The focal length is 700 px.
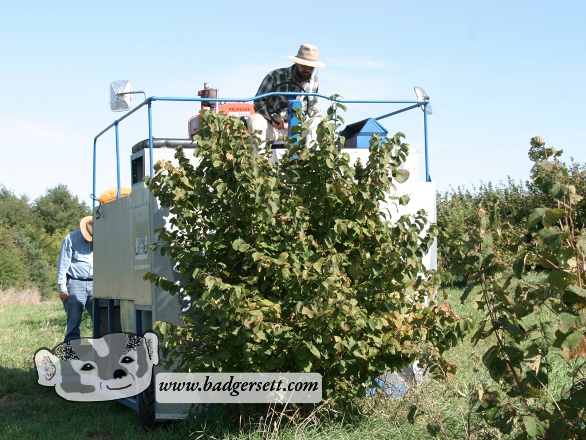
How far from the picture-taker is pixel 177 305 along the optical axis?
20.6ft

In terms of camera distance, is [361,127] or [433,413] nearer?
[433,413]

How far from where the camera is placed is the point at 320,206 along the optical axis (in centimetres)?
553

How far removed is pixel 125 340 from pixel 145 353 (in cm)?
65

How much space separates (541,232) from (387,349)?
7.04 ft

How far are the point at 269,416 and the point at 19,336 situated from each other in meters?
9.48

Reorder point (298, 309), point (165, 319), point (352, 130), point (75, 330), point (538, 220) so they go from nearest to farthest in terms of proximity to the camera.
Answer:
point (538, 220), point (298, 309), point (165, 319), point (352, 130), point (75, 330)

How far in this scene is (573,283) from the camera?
331cm

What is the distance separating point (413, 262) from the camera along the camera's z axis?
5.21 metres

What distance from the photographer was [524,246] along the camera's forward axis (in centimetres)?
359

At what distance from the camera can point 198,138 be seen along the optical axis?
5418mm

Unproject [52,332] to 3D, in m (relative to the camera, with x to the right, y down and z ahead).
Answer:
(-4.96, 2.33, 14.39)

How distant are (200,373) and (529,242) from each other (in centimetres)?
290

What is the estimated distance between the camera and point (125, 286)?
7.44m

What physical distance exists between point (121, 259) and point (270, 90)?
2.45 m

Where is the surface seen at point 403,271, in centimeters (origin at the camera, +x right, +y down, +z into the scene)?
(82, 38, 518)

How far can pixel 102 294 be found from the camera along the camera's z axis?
8516 mm

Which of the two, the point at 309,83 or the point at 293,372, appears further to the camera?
the point at 309,83

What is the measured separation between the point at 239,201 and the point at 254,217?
186 millimetres

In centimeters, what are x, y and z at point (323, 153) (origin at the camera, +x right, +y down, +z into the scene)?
(23, -50, 530)

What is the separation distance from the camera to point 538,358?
3.58m

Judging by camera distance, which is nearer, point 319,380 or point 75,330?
point 319,380

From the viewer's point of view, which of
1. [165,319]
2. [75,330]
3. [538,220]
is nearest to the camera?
[538,220]
